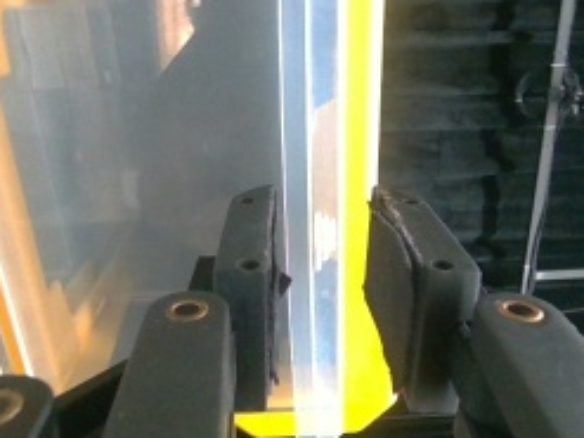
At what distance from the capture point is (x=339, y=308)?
4.64 inches

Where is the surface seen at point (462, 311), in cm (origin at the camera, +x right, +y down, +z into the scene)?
(2.6, 1.4, 7.8)

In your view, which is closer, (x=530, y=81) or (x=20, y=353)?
(x=20, y=353)

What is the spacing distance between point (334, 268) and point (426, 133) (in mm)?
1933

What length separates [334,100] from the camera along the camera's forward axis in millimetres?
96

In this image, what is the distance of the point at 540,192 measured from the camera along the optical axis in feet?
6.78

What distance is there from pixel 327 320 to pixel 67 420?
2.66 inches

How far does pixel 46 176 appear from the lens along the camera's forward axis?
0.13 metres

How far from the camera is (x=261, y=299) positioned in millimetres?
78

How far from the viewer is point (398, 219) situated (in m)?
0.09

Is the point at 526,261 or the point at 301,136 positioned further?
the point at 526,261

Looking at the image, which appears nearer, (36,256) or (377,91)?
(377,91)

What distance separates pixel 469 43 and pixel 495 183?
553 millimetres

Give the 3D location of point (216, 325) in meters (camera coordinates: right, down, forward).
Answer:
(-0.010, 0.014, 0.069)

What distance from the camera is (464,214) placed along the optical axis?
2090 millimetres

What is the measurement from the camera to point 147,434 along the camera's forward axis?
51 mm

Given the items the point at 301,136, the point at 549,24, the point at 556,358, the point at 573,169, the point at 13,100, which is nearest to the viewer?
the point at 556,358

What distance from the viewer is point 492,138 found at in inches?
78.13

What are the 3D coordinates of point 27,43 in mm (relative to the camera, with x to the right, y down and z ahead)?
(-61, -41, 117)

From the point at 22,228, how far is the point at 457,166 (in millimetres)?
2017

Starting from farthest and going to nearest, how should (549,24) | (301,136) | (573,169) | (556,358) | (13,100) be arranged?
(573,169) → (549,24) → (13,100) → (301,136) → (556,358)

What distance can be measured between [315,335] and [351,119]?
52 mm

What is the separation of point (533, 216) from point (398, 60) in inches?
33.95
